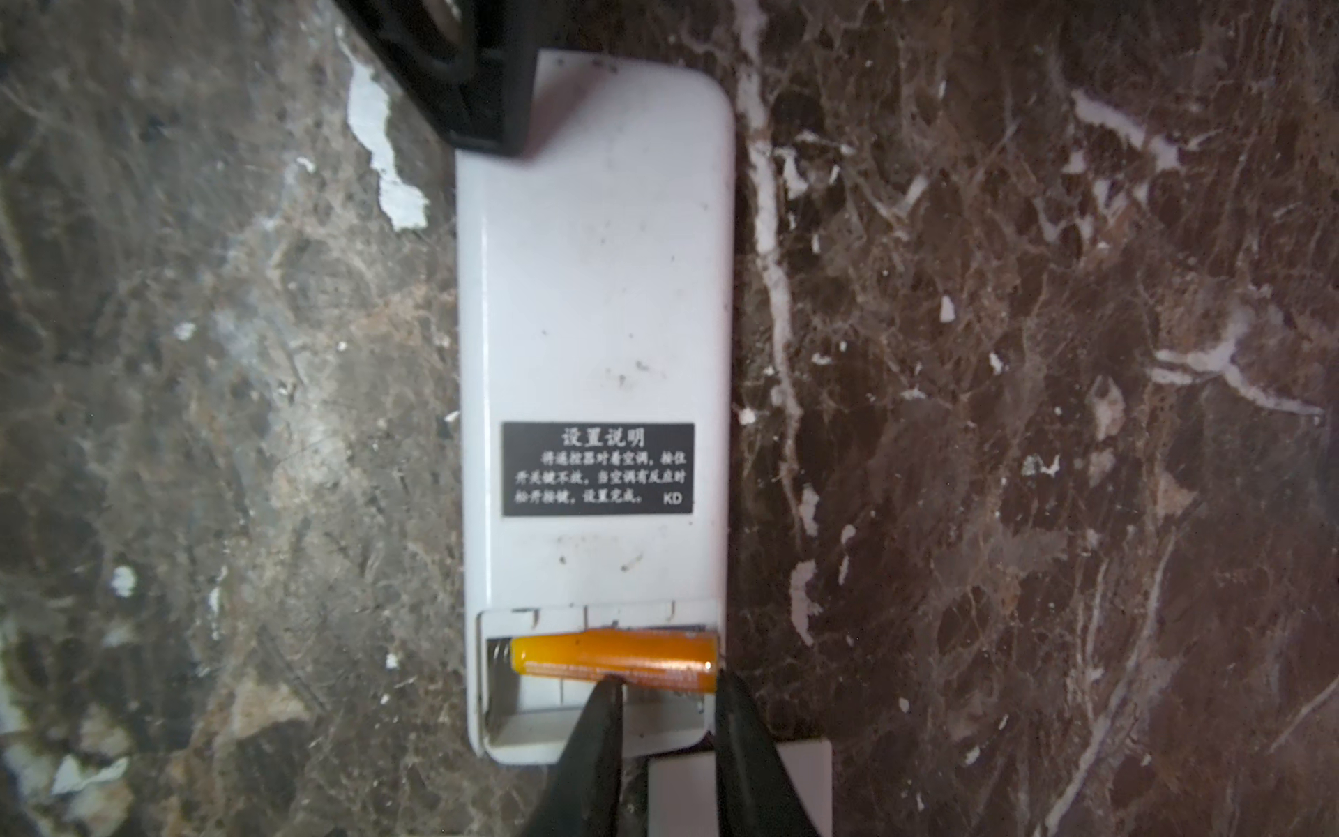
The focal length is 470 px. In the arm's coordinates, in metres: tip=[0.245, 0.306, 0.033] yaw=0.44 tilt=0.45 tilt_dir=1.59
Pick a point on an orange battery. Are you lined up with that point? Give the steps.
Orange battery: at (653, 658)
Going straight down, the gripper lands at: (658, 703)
Gap right in the picture ≈ -0.001 m
Gap up in the picture ≈ 0.009 m
Picture right, in the arm's axes = (cos(yaw), sin(yaw)) = (cos(0.44), sin(0.44)) = (0.905, 0.426)
Picture up, in the arm's axes = (-sin(yaw), cos(yaw)) = (-0.426, 0.905)
Move = gap right × picture right + gap up × picture up = -0.001 × (0.905, 0.426) + 0.009 × (-0.426, 0.905) = (-0.005, 0.008) m
Goal = tip + move = (0.245, 0.306) + (-0.005, 0.008) = (0.240, 0.314) m
Length of the move = √((-0.005)² + 0.008²) = 0.009 m
Lined up (within 0.02 m)? 0.009 < 0.02, so yes
